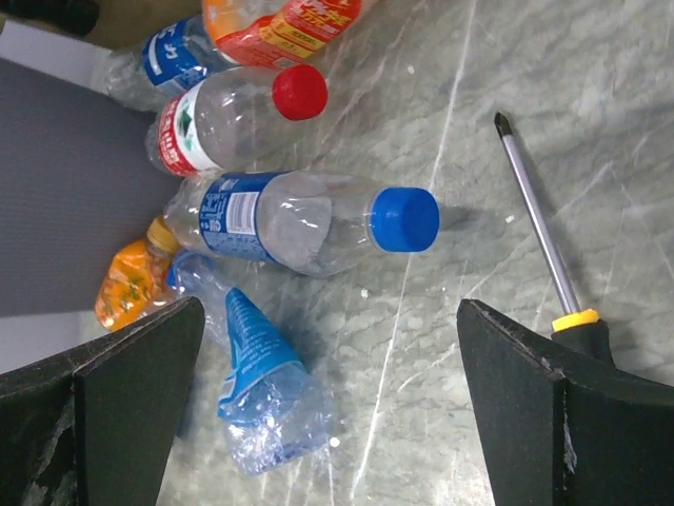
Operator: Tell me the depth offset from pixel (454, 105) to pixel (44, 298). Report lengths in inches.
Robot: 8 in
Operator: What distance separates pixel (36, 288) from the camera (inches)?
Robot: 17 in
Operator: Give the depth of pixel (592, 105) relative to the camera. Report lengths in inches.
Robot: 7 in
Operator: What's the distance from my viewpoint to pixel (82, 30) (inches)?
Robot: 16 in
Operator: If I'm looking through this camera, how far away is pixel (74, 339) (inches)?
Robot: 29 in
Operator: Work out how far pixel (579, 276) is from the camera's viewpoint. Report lengths in inches.
Robot: 7 in
